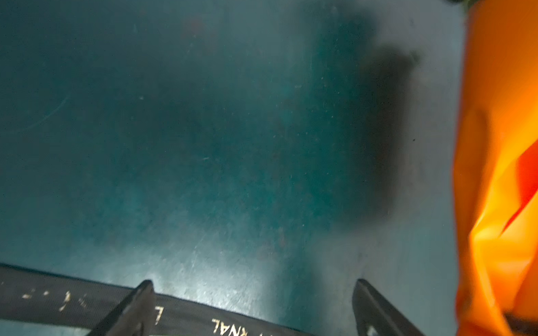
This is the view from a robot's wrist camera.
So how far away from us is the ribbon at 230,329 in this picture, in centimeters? 18.7 centimeters.
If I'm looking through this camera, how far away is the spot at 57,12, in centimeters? 13.0 centimeters.
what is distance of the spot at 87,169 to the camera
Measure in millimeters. 138 millimeters.
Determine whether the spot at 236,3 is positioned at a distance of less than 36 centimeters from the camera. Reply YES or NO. YES.
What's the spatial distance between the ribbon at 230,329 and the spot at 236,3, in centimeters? 25.5 centimeters.
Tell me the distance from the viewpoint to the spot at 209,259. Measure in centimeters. 17.8 centimeters.
